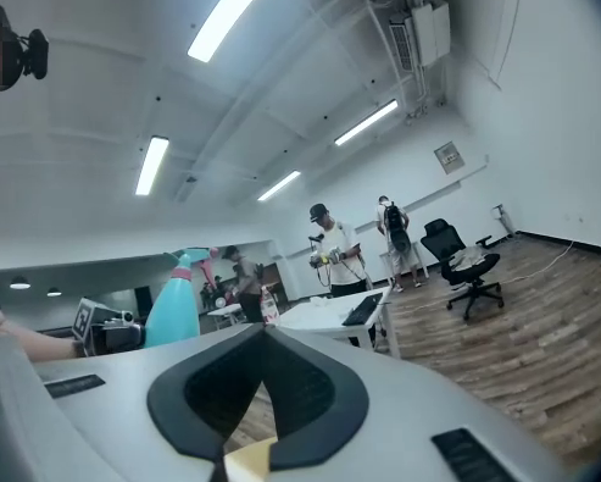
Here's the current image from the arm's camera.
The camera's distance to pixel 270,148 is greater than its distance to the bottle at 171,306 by 12.8 ft.
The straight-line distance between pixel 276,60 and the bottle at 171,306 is 10.8 ft.
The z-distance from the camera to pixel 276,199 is 22.5 ft.
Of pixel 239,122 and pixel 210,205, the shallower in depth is pixel 239,122.
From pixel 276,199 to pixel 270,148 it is 9.2 ft.
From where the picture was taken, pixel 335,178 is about 18.1 ft away.
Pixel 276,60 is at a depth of 6.6 ft.
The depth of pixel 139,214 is 11.5 ft.
